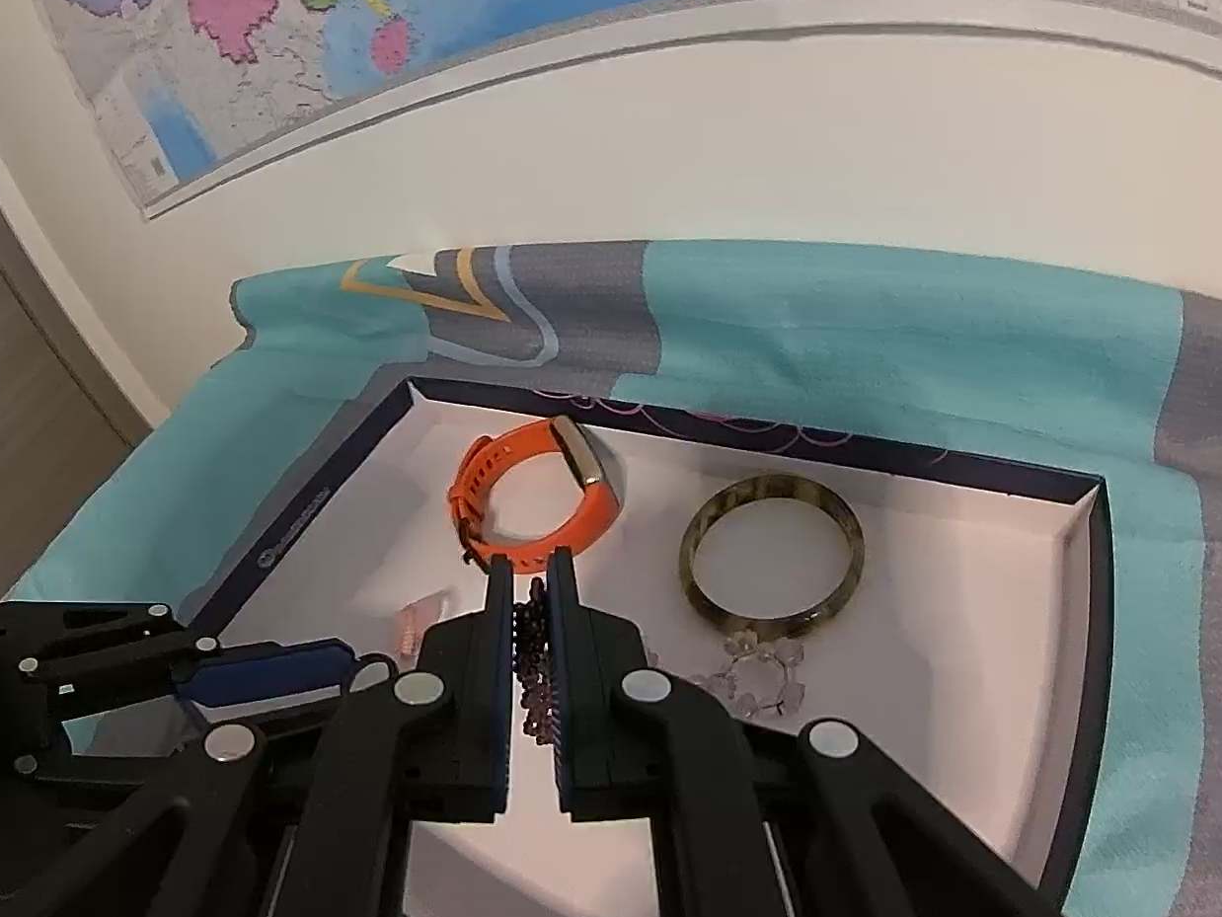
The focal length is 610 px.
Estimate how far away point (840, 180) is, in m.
0.210
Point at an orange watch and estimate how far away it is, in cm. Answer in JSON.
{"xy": [562, 436], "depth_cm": 23.2}
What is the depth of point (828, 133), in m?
0.200
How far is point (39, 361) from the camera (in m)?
1.047
